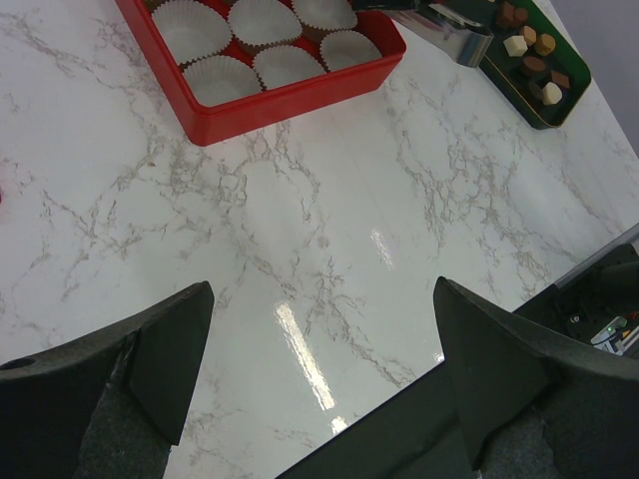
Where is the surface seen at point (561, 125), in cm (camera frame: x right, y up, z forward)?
(36.3, 17.8, 59.3)

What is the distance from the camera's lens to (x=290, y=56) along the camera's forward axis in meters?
0.413

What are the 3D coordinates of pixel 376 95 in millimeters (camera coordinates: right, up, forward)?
(63, 177, 474)

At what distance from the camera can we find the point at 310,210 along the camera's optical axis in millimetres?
403

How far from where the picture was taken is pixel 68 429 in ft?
0.220

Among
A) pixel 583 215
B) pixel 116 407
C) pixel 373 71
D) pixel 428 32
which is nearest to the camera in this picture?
pixel 116 407

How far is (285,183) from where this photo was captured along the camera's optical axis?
40.0 centimetres

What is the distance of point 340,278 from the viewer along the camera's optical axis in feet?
1.299

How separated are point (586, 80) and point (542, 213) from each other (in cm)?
25.8

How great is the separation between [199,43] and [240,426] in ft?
1.211

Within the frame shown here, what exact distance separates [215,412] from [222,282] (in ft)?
0.359

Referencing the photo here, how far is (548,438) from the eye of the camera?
73 mm

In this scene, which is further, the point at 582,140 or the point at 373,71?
the point at 582,140

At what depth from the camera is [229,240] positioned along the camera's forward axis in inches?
14.35

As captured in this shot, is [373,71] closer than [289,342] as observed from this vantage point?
No

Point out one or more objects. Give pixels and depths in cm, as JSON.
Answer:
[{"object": "dark green tray", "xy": [559, 100], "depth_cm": 59.1}]

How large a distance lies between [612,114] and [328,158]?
54.6cm

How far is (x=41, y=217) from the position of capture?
1.031 ft
